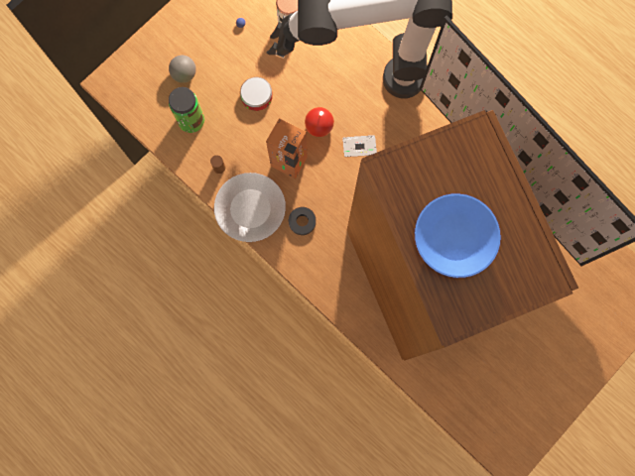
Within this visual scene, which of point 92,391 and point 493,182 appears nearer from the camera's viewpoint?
point 493,182

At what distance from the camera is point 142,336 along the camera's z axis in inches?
107.87

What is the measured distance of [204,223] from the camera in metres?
2.827

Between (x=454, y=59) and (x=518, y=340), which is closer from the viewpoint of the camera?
(x=454, y=59)

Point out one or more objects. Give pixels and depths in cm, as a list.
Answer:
- card (359, 146): 196.0 cm
- box (287, 148): 174.9 cm

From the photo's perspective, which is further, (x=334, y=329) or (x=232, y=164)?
(x=334, y=329)

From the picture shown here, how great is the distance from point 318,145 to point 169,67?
442 millimetres

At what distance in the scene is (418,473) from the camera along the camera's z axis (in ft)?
8.683

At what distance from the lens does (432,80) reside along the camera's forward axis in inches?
70.30

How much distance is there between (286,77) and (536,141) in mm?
739

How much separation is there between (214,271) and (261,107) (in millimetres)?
985

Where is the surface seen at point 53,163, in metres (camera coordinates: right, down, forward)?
(-1.025, -0.290, 2.873)

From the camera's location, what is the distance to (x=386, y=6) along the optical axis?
5.133ft

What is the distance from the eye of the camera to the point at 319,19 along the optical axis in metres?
1.563

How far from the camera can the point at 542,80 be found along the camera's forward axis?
295.0 centimetres

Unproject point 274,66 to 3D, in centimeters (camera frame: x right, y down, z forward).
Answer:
(-11.7, -46.3, 200.5)

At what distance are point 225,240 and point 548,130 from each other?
62.01 inches

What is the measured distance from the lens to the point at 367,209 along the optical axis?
1471 mm
